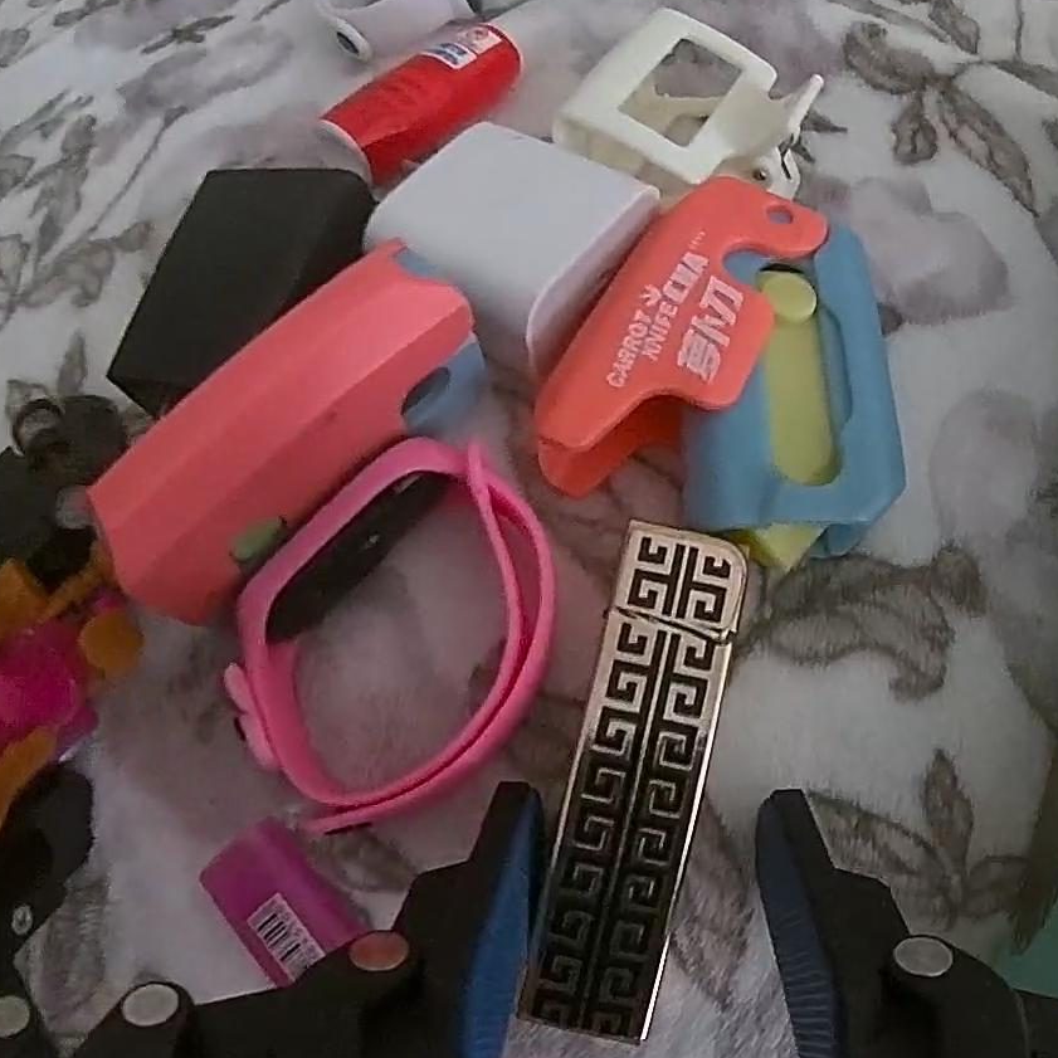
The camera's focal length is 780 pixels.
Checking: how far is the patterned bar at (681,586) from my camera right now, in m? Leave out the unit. 0.120
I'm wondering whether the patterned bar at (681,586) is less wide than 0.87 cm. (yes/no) No
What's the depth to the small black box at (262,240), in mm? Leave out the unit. 122
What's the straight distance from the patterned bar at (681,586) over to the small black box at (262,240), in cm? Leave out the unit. 10.2
